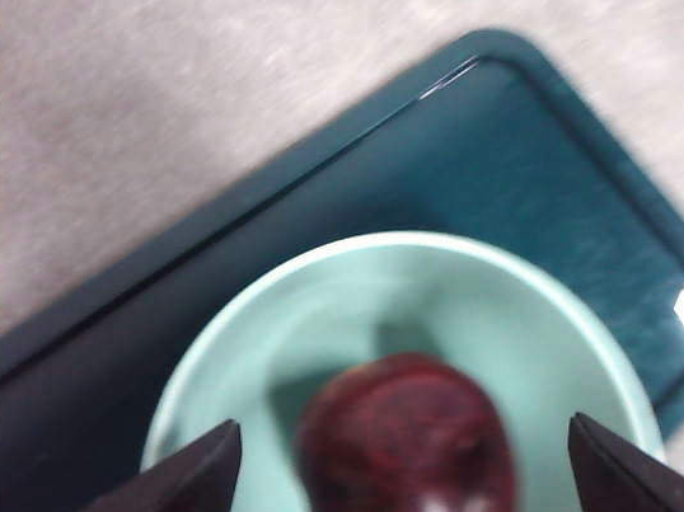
| depth at the teal bowl at (370, 296) | 17.5 centimetres |
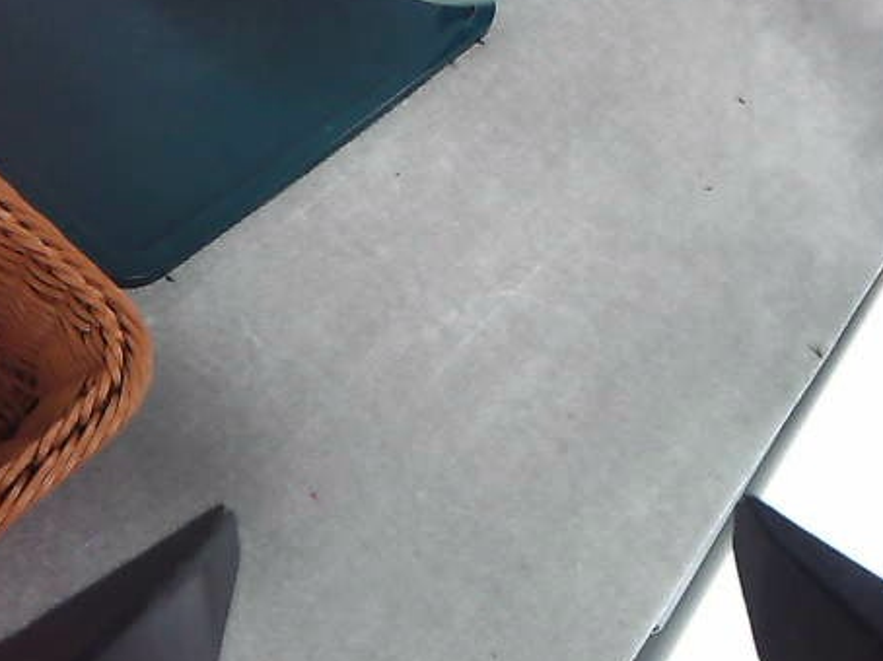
| depth at the basket at (32, 350) | 32.0 centimetres |
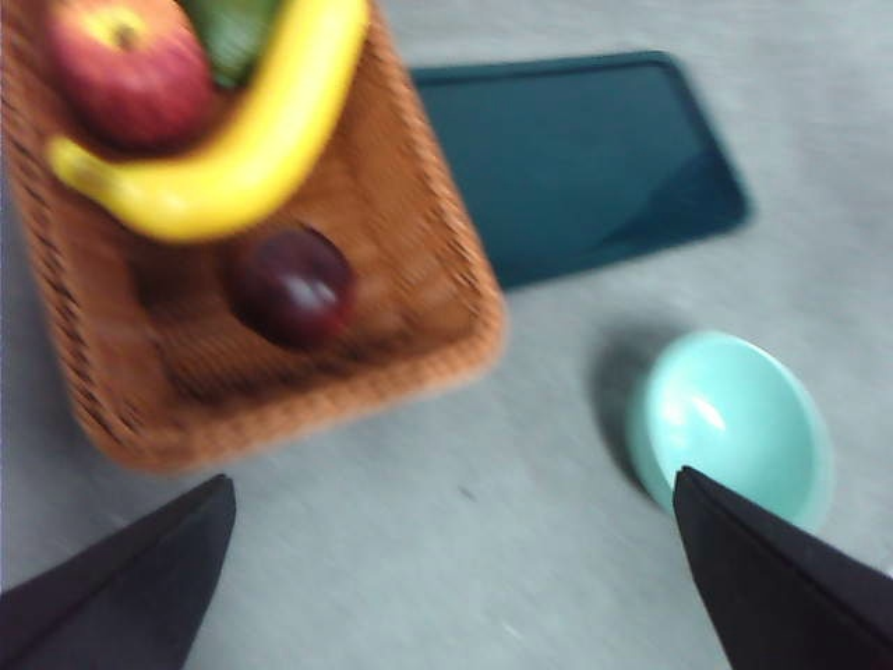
| depth at the banana at (212, 191) | 30.3 centimetres |
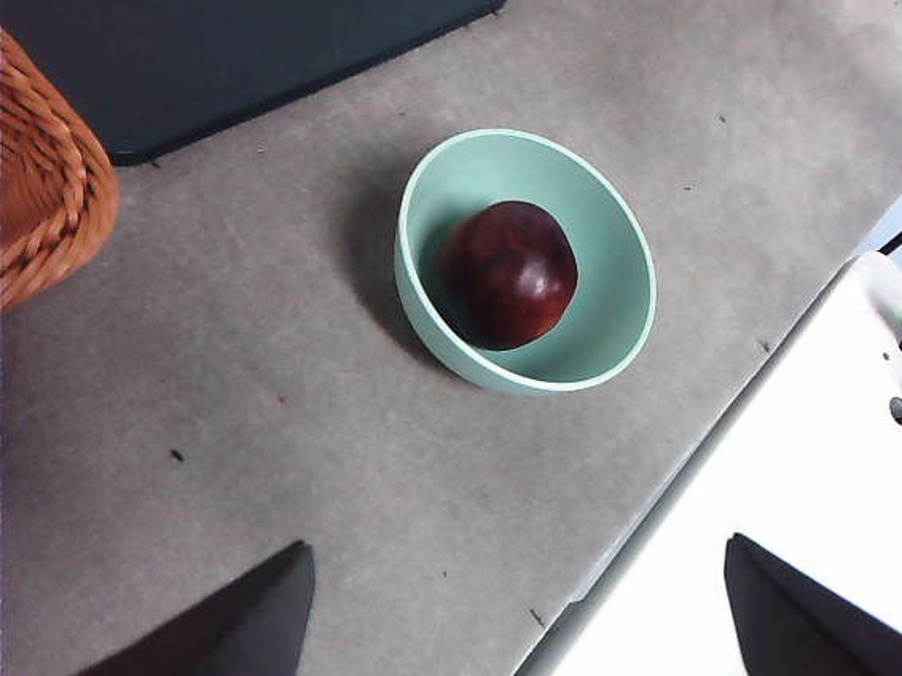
| depth at the teal bowl at (480, 168) | 33.1 centimetres |
